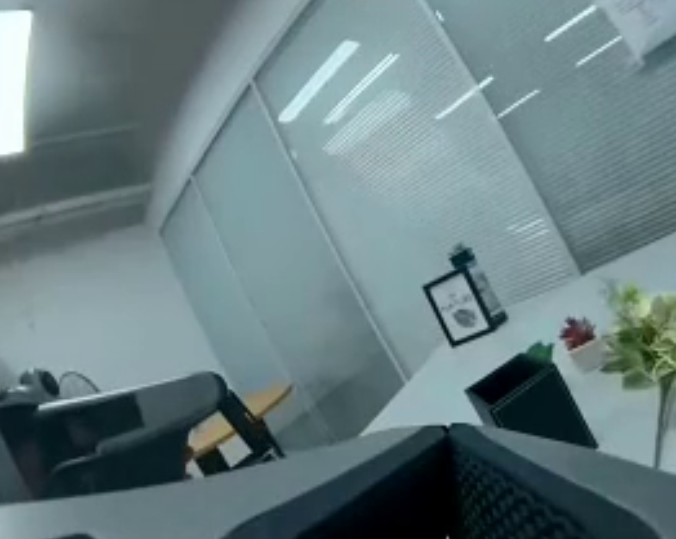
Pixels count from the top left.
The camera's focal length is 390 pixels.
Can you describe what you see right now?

A tilted view of an office-like room shows a white surface with a black-framed picture, a dark open container and some plants, beside a wall of glass panels, with dark chair-like furniture and a wooden tabletop further back.

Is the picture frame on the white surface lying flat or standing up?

Standing up

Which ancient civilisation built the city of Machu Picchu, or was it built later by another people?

Machu Picchu was built by the Inca in the 15th century.

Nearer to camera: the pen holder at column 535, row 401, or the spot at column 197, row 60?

The pen holder at column 535, row 401.

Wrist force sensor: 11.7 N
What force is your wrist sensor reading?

11.7 N

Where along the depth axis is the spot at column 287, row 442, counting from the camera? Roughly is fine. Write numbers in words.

Three hundred thirty-six centimetres.

